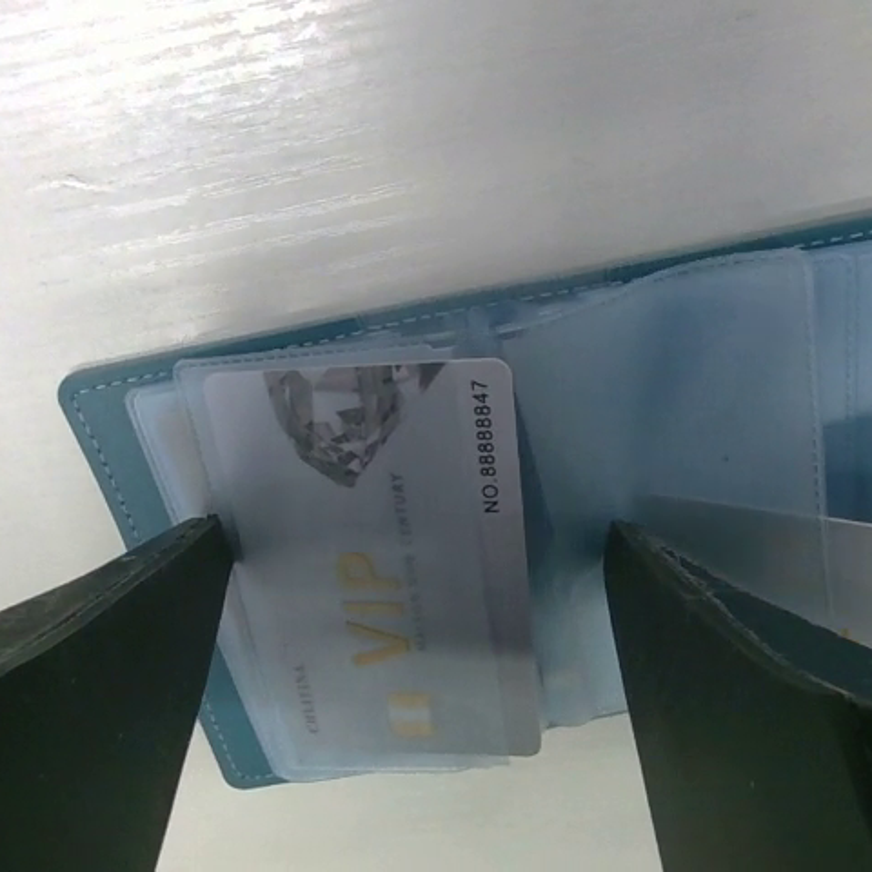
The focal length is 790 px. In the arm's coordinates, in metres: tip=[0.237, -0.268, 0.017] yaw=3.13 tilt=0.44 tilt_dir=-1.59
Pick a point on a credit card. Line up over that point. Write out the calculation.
Credit card: at (358, 455)
Going straight down, the gripper lands at: (416, 532)
Offset right in the image: about -0.010 m
Offset up in the image: about 0.019 m
Image right, in the arm's axes = (cos(yaw), sin(yaw)) = (cos(3.13), sin(3.13)) = (-1.000, 0.012)
Image up, in the arm's axes = (-sin(yaw), cos(yaw)) = (-0.012, -1.000)
Move = offset right * image right + offset up * image up = -0.010 * (-1.000, 0.012) + 0.019 * (-0.012, -1.000) = (0.010, -0.019) m
New position = tip + move = (0.237, -0.268) + (0.010, -0.019) = (0.247, -0.287) m
Length of the move = sqrt(0.010^2 + (-0.019)^2) = 0.021 m
Lined up before the move (within 0.02 m)? 0.021 >= 0.02, so no
